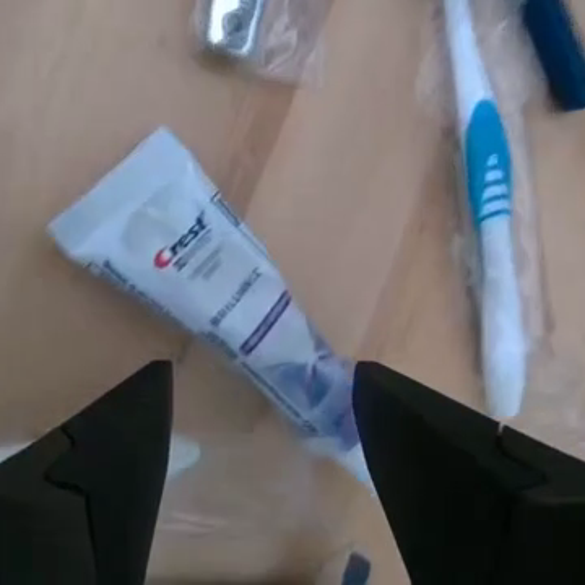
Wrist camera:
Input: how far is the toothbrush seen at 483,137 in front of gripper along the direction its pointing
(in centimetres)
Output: 5.4 cm.
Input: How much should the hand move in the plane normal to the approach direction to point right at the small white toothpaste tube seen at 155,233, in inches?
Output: Left by 0.9 in and up by 1.2 in.
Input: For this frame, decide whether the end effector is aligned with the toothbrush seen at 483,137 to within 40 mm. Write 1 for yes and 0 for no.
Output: 0
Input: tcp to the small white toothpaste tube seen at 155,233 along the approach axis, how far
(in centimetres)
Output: 1.2 cm.
